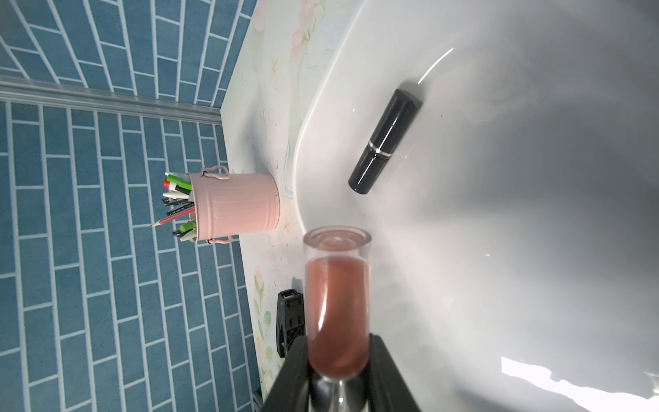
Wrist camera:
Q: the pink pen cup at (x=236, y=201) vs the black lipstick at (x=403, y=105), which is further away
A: the pink pen cup
